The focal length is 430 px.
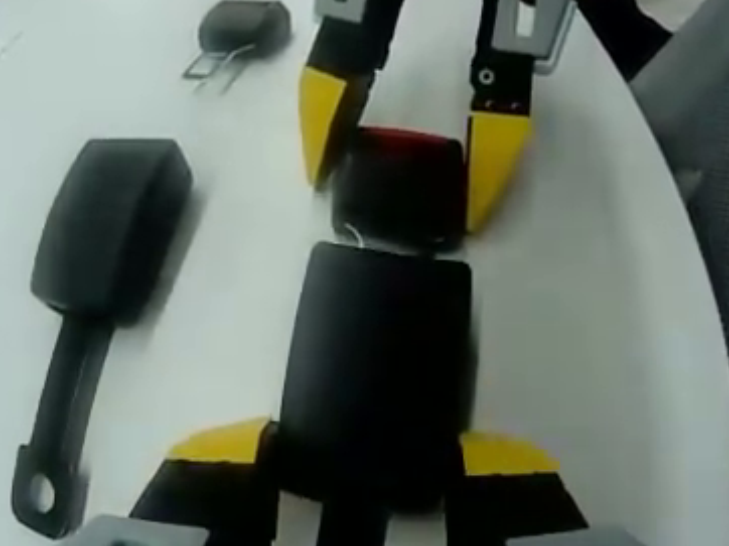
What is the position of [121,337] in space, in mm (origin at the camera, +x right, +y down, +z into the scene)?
(-90, 26, 140)

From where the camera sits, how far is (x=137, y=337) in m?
0.140

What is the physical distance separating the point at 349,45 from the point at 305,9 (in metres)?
0.174

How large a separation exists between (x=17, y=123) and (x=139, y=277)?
0.191m

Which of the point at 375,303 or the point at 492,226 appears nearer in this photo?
the point at 375,303

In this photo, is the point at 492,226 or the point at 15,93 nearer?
the point at 492,226

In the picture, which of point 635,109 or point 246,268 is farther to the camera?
point 635,109

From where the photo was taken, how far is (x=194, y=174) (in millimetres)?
182

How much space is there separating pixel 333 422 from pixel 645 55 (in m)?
0.922

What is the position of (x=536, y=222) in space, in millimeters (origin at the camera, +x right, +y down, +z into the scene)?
(76, -21, 176)

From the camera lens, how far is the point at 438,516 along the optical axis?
0.116 m

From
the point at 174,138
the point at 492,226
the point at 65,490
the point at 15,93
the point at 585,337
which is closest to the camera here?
the point at 65,490

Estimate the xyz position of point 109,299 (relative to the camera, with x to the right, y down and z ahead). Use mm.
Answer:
(-86, 11, 127)

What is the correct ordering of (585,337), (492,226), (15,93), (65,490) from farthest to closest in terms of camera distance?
(15,93) → (492,226) → (585,337) → (65,490)

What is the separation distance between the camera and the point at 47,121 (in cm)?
20.3

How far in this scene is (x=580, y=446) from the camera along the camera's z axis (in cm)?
12.7

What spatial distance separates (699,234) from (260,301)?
0.759 ft

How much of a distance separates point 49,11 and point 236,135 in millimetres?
380

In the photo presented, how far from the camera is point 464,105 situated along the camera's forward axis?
21.7 cm

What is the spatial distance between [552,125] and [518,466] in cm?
19.1

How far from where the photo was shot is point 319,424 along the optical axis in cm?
9.9

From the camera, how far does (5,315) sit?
13.8cm

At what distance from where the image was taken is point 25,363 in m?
0.129
